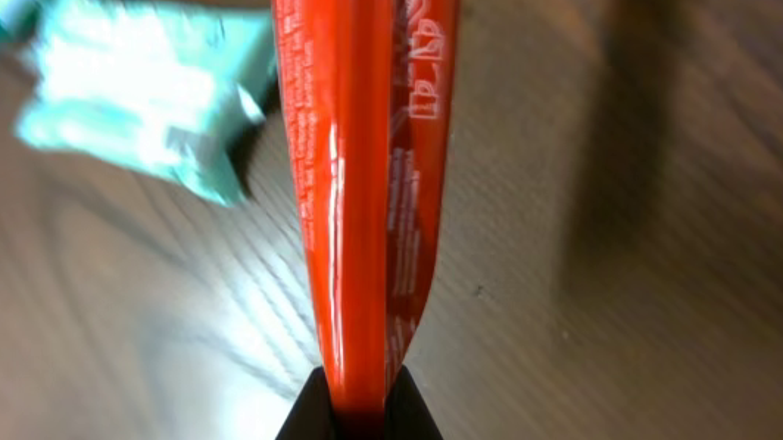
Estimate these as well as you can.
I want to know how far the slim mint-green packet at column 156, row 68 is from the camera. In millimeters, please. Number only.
198
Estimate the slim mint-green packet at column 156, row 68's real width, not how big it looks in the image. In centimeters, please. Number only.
7.3
